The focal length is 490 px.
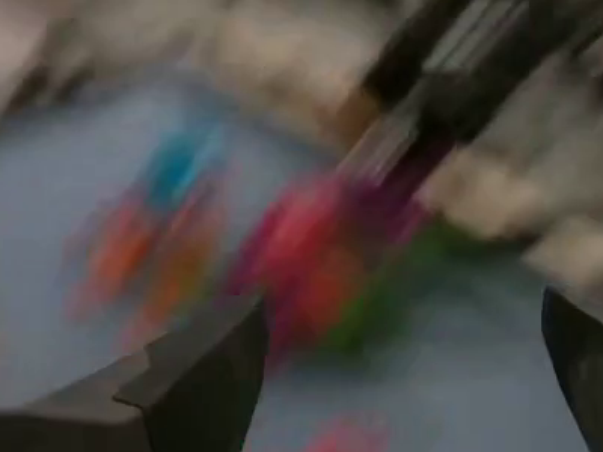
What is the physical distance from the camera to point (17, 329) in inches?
13.43

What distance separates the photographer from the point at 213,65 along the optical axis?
2.203 ft

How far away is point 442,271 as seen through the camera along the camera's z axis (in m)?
0.523

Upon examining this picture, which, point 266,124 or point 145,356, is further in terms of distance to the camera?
point 266,124

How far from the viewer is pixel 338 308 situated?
1.354 ft

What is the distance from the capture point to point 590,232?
2.296ft

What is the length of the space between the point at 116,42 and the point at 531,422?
0.625 meters

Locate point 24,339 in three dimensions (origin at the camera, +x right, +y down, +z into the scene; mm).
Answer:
(-176, 73, 338)

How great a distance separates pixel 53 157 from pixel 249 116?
229mm

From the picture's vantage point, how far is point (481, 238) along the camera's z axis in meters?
0.595

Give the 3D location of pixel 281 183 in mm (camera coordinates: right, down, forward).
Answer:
(-21, -47, 539)

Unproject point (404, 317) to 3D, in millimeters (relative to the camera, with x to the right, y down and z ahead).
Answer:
(98, 86, 455)

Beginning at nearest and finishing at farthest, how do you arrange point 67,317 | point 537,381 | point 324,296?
point 67,317 < point 324,296 < point 537,381

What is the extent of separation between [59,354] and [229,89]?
0.404 meters

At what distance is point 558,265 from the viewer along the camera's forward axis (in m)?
0.607

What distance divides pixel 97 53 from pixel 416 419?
524 millimetres

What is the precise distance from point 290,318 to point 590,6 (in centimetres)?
34.9

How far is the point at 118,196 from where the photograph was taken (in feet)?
1.481

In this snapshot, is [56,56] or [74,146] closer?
[74,146]

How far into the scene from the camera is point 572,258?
630mm

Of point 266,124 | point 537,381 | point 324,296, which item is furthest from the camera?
point 266,124

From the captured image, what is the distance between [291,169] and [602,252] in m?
0.479

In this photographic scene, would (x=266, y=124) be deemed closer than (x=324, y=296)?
No
